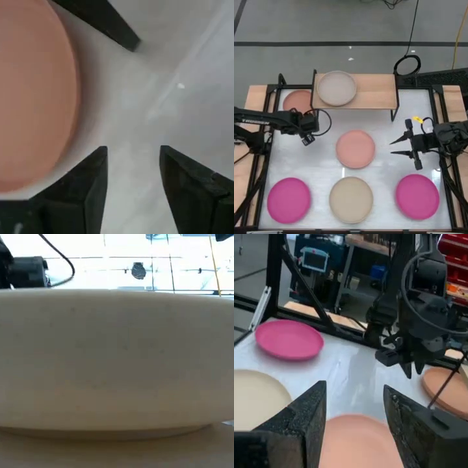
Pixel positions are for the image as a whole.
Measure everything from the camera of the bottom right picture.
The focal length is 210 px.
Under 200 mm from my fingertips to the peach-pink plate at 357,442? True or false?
False
